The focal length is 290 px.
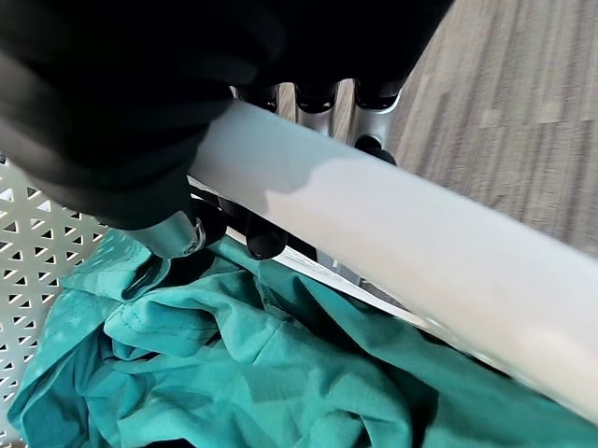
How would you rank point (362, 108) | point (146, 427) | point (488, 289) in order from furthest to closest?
point (146, 427) → point (362, 108) → point (488, 289)

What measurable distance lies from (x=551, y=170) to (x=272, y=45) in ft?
2.462

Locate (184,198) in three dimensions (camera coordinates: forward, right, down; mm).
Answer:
(71, -24, -9)

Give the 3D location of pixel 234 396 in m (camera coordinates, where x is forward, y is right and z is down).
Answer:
(0.152, -0.025, 0.082)

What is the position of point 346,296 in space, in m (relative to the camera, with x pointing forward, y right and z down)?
(0.127, 0.027, 0.026)

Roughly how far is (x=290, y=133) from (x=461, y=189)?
0.732 m

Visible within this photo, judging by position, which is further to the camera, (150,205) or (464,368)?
(464,368)

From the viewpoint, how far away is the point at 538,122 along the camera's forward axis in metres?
0.617

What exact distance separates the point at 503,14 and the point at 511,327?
3.367 ft

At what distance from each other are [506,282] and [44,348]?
21.5 centimetres

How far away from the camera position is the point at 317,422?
12.4 cm

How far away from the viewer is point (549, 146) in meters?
0.591

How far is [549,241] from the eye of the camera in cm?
6.5

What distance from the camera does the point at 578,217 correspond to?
527 millimetres

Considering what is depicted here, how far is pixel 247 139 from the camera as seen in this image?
78 mm

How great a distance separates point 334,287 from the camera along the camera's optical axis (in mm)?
134

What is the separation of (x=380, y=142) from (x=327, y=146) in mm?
42

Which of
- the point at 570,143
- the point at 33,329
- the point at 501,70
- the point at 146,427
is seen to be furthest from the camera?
the point at 501,70

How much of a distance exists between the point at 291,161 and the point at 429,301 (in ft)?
0.154

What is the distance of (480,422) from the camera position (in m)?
0.108

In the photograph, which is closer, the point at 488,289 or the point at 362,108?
the point at 488,289

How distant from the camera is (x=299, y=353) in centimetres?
12.7

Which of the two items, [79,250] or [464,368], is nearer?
[464,368]
